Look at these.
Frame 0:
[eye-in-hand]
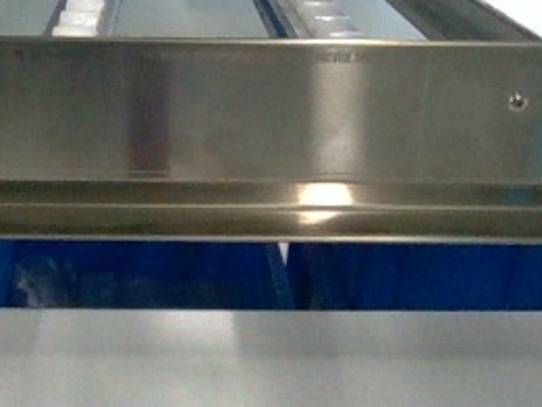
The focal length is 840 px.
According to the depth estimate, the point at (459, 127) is 0.375 meters from the camera.
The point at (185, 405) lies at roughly 0.414 meters from the camera.
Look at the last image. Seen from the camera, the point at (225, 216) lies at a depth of 0.384 meters.
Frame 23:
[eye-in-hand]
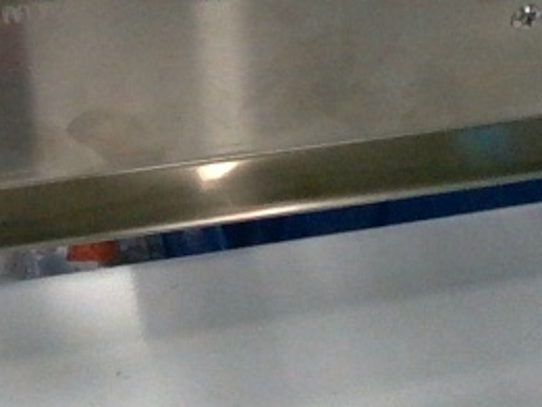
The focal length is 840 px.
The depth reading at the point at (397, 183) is 0.289 meters.
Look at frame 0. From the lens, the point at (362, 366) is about 0.448 meters away.
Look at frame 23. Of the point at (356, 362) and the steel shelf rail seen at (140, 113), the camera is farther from the point at (356, 362).
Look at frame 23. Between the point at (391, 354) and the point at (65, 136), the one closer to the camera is the point at (65, 136).
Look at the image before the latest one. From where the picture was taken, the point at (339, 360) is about 0.450 meters away.
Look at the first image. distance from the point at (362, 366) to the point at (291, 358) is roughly 0.036 meters
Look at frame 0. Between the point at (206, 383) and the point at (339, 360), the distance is 0.072 meters.
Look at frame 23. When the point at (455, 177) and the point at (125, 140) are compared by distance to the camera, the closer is the point at (125, 140).
